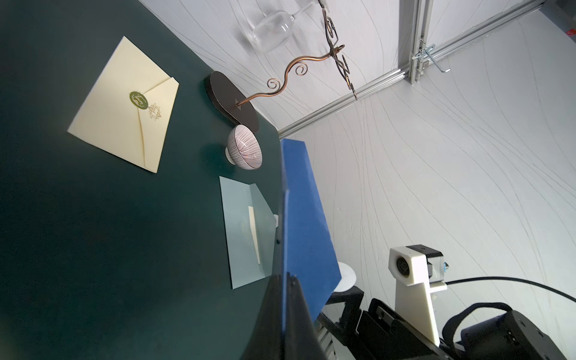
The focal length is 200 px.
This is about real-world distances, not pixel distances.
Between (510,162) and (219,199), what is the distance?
79.6 cm

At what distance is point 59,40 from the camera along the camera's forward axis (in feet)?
0.87

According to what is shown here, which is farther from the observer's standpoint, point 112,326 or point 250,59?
point 250,59

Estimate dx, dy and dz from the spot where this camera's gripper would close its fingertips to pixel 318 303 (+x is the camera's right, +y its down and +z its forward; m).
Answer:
(0.017, 0.010, 0.006)

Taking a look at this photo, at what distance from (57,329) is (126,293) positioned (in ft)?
0.18

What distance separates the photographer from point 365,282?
0.66 meters

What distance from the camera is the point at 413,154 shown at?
69.0 cm

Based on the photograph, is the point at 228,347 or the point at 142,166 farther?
the point at 228,347

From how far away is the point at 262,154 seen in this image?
2.277ft

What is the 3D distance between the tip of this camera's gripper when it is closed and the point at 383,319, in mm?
212

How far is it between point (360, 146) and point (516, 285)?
0.54 metres

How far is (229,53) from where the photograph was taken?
0.57m

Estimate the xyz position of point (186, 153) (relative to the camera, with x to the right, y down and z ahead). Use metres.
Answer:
(-0.191, -0.038, 0.392)

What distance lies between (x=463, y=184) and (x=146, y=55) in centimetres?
87.1

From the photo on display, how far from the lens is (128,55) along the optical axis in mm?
352

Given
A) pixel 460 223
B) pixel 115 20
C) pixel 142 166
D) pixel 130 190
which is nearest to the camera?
pixel 130 190

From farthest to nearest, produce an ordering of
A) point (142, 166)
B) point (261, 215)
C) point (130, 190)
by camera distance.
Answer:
point (261, 215) > point (142, 166) > point (130, 190)

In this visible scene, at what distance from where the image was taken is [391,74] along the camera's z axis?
2.460 feet

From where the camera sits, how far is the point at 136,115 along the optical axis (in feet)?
1.07

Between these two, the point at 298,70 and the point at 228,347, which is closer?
the point at 228,347

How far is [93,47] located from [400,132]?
2.699 feet

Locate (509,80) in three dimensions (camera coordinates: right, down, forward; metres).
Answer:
(0.690, -0.269, 0.616)

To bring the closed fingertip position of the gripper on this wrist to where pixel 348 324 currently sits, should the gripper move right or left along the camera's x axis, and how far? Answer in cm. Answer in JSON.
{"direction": "right", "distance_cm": 7.7}

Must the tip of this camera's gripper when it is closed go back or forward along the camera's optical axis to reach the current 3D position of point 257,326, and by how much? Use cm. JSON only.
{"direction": "back", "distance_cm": 2.9}

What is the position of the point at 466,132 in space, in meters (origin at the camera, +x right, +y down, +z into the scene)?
(0.573, -0.124, 0.635)

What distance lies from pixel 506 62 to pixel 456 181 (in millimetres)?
386

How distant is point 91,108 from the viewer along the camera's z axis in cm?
27.2
